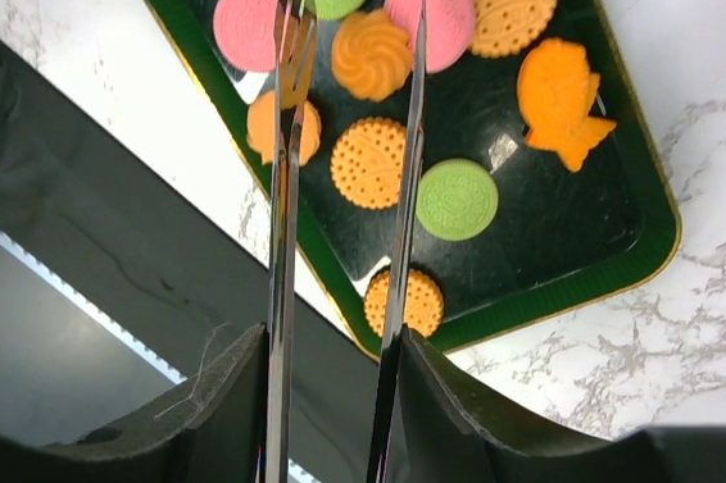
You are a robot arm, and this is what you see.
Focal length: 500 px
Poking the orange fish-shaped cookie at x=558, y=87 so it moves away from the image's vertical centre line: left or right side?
Left.
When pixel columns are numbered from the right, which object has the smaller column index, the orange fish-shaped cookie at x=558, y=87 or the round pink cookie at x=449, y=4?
The orange fish-shaped cookie.
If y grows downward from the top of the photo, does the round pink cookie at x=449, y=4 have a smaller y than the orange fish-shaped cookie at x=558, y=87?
Yes.
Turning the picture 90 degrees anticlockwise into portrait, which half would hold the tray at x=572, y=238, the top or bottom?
Top.
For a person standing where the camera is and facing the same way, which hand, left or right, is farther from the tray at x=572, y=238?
Left.
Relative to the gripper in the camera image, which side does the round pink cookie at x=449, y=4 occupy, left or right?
Right.
